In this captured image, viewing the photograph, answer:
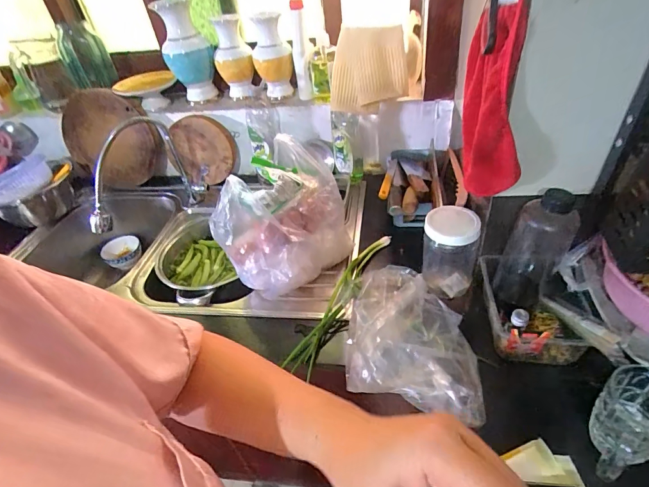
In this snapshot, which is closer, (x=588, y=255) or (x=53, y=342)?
(x=53, y=342)

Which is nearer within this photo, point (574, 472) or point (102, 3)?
point (574, 472)

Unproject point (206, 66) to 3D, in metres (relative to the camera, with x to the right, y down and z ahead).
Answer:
(-0.312, -0.470, 1.013)

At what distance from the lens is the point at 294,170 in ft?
2.67

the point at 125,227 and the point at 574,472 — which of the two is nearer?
the point at 574,472

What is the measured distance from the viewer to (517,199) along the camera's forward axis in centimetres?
58.8

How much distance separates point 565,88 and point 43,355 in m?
0.61

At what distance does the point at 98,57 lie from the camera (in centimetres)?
106.6

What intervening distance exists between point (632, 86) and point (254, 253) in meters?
0.60

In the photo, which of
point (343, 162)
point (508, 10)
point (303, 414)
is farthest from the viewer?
point (343, 162)

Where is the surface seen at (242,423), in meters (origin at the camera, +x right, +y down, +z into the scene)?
(-0.067, 0.147, 0.314)

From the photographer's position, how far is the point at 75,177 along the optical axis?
116.2 centimetres

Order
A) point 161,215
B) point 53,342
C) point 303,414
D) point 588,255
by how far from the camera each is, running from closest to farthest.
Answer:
1. point 53,342
2. point 303,414
3. point 588,255
4. point 161,215

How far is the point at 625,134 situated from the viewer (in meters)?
0.48

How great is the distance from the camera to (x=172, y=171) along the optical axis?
3.864ft

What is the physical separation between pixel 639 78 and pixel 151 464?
64.4 centimetres

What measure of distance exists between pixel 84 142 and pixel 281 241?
0.79 m

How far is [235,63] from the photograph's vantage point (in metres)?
1.01

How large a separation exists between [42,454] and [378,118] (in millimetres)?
1001

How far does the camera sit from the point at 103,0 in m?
1.07

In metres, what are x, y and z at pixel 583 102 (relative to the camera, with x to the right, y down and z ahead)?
(0.347, -0.189, 0.501)

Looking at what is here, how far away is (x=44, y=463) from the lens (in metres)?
0.17

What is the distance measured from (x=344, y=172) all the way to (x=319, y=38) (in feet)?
1.18
